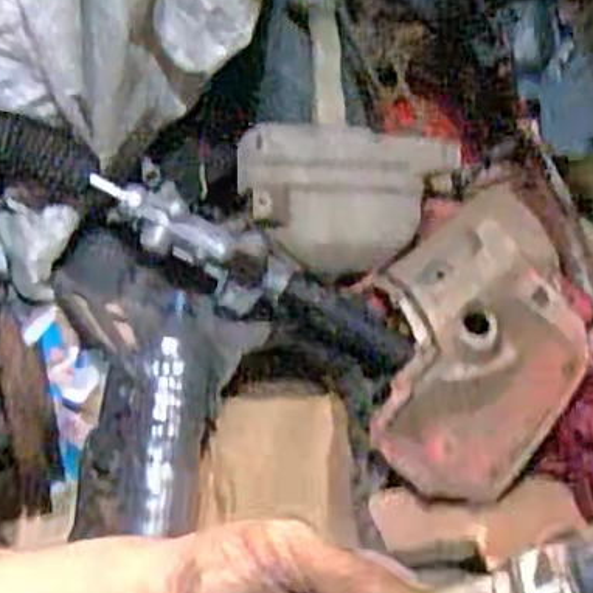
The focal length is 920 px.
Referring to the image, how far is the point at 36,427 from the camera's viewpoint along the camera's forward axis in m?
0.87

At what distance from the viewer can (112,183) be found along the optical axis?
113.1 cm

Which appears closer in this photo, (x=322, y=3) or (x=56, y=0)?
(x=56, y=0)

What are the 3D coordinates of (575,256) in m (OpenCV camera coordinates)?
(0.388, -0.061, 1.345)

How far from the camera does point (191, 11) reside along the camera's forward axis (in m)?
1.08

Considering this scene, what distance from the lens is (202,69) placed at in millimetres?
1159

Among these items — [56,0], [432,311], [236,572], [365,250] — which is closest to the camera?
[236,572]

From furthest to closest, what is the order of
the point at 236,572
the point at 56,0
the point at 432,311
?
the point at 432,311, the point at 56,0, the point at 236,572

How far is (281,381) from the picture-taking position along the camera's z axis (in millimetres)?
1166

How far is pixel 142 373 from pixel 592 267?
65.7cm

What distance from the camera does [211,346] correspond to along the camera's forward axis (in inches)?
45.51

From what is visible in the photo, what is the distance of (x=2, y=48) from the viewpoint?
39.80 inches

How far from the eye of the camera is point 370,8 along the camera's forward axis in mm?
1228

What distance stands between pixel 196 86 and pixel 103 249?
24.7 centimetres

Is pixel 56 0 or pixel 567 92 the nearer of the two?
pixel 56 0

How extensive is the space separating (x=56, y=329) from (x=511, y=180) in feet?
2.19

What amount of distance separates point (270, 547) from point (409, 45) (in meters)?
1.04

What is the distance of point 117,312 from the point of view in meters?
1.21

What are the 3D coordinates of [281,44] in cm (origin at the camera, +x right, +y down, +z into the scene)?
(-2.0, -36.3, 129.0)

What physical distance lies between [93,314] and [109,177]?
0.594ft

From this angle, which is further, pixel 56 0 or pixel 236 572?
pixel 56 0

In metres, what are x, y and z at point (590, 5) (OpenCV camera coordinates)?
(0.371, -0.369, 1.161)

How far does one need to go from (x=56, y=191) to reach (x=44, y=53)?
0.635 feet
